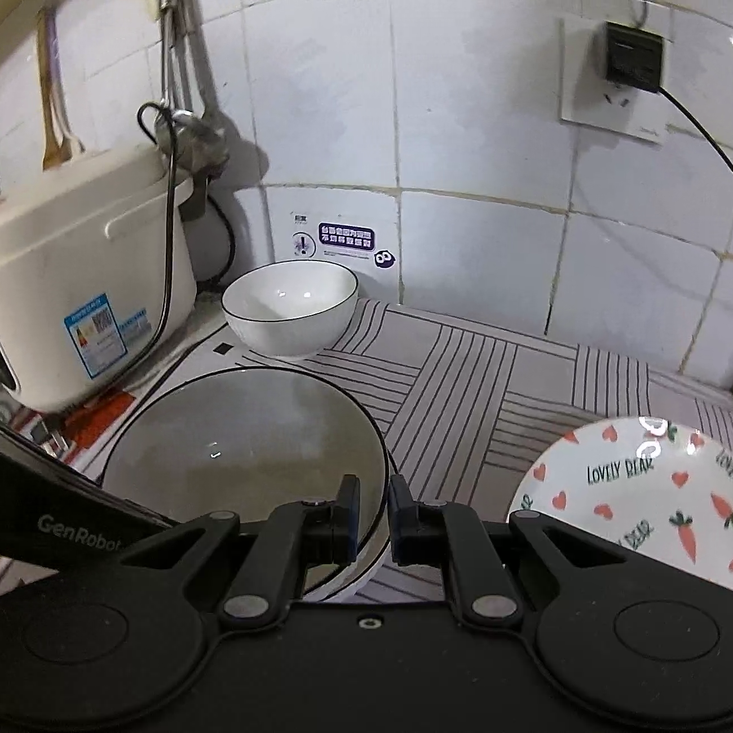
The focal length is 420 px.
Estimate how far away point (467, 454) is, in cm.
27.7
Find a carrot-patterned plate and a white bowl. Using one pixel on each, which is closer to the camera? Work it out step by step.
Carrot-patterned plate: at (656, 487), depth ≈ 21.2 cm
White bowl: at (295, 306), depth ≈ 40.0 cm
Comparison: 21.2 < 40.0
Closer to the camera: carrot-patterned plate
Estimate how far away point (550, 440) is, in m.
0.281
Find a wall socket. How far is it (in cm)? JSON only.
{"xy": [590, 100], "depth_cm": 22.7}
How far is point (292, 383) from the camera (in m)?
0.183
